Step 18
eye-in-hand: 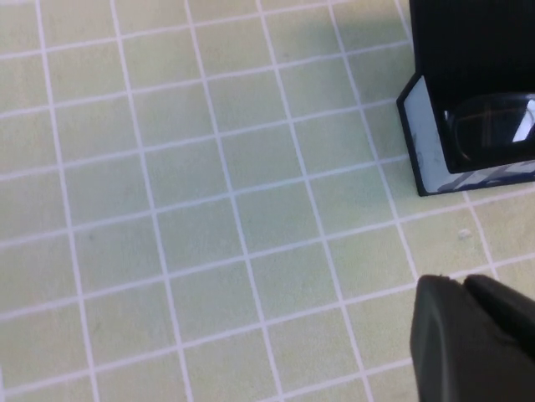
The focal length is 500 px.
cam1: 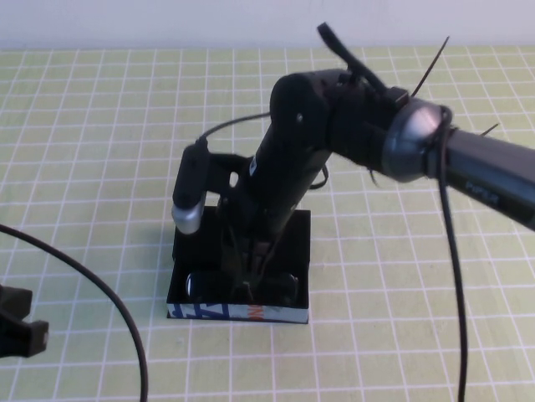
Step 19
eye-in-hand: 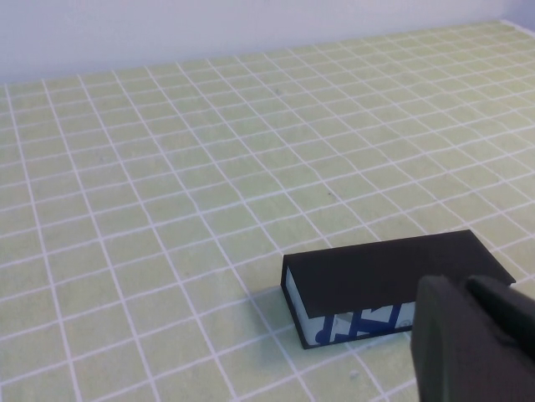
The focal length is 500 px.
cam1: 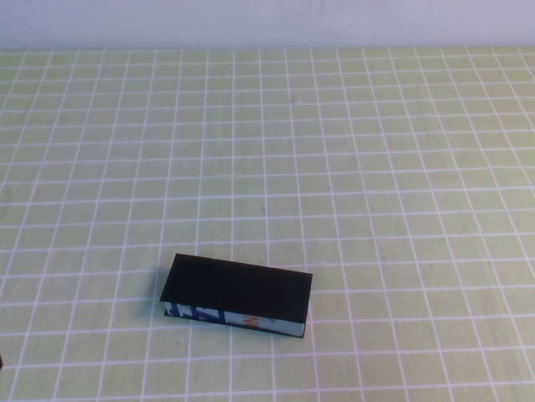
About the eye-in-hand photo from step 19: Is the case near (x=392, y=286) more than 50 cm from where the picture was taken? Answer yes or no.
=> no
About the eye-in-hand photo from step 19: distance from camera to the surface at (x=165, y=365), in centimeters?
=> ~37.1 cm
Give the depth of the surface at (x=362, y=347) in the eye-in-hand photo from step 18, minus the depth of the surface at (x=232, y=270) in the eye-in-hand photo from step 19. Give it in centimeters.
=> -15.9 cm
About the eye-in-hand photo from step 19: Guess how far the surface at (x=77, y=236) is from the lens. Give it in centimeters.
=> ~48.0 cm
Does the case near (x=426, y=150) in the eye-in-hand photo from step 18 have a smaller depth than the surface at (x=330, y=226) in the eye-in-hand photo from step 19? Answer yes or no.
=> yes
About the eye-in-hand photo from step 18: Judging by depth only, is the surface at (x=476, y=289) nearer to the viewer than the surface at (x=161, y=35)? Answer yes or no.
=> yes
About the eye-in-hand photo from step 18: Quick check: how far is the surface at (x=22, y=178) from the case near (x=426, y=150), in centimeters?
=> ~24.4 cm
